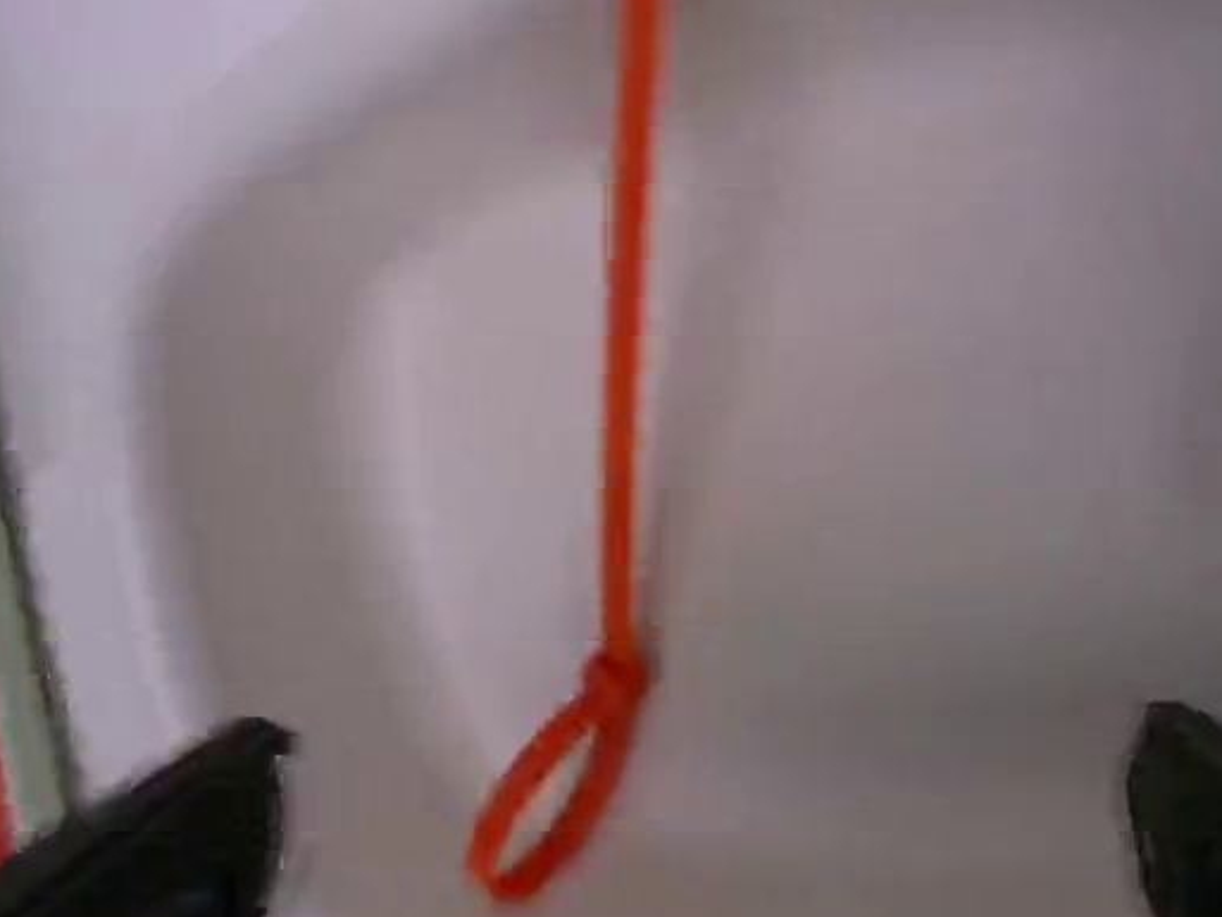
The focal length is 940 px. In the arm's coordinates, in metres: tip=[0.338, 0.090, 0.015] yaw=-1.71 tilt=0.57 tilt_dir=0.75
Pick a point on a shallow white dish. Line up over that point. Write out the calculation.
Shallow white dish: pixel (275, 317)
Where the gripper would land: (858, 627)
Error right in the picture ≈ -0.096 m
Error up in the picture ≈ 0.047 m
Picture right, in the arm's axes = (cos(yaw), sin(yaw)) = (cos(-1.71), sin(-1.71)) = (-0.139, -0.990)
Picture up, in the arm's axes = (-sin(yaw), cos(yaw)) = (0.990, -0.139)
Move = error right × picture right + error up × picture up = -0.096 × (-0.139, -0.990) + 0.047 × (0.990, -0.139) = (0.060, 0.089) m
Target = tip + move = (0.338, 0.090) + (0.060, 0.089) = (0.398, 0.179) m
Length of the move = √(0.060² + 0.089²) = 0.107 m
Already lined up (within 0.02 m)? 0.107 ≥ 0.02, so no
